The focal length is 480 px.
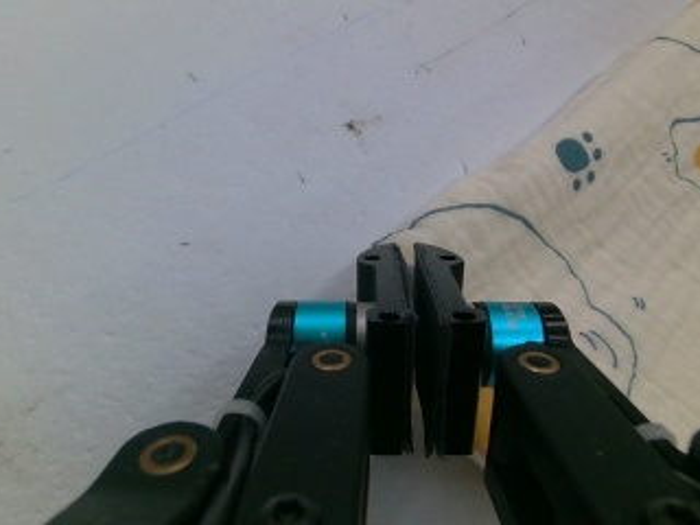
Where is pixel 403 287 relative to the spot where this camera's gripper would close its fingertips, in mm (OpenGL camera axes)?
(-2, 2, 22)

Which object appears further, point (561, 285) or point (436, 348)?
point (561, 285)

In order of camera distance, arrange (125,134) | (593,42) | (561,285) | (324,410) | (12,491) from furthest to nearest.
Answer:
(593,42)
(125,134)
(561,285)
(12,491)
(324,410)

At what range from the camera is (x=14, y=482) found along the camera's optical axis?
0.320 feet

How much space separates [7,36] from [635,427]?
0.696ft

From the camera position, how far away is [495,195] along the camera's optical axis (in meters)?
0.132

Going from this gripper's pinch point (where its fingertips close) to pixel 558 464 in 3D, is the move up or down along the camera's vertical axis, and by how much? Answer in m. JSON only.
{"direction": "down", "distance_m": 0.017}

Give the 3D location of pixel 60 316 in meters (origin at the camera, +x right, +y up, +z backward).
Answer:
(-0.071, -0.013, -0.116)

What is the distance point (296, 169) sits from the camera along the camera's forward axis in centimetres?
14.6

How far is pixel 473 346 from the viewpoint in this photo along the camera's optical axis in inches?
3.02

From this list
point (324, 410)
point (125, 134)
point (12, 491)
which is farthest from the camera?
point (125, 134)

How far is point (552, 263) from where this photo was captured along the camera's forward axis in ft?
0.404

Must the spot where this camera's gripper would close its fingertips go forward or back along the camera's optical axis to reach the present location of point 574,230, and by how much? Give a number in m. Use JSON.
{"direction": "forward", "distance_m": 0.019}

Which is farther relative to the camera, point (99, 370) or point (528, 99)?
point (528, 99)

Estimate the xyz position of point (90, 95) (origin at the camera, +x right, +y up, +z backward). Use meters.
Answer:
(-0.084, 0.054, -0.154)

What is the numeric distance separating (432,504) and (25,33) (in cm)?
19.7

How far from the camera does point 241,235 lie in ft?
0.434

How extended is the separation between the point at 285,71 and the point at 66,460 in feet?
0.442

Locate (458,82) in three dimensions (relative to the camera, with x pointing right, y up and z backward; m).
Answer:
(0.040, 0.067, -0.174)

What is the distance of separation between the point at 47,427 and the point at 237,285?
5.2 cm

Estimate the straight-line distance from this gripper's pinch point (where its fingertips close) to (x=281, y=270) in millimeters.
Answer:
35

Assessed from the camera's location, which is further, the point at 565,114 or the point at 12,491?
the point at 565,114

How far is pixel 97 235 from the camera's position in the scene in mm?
128

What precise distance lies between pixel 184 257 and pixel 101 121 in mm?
59

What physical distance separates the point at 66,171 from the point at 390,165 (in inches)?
3.78

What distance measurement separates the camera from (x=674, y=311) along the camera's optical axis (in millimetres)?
118

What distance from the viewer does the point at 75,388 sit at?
0.354 ft
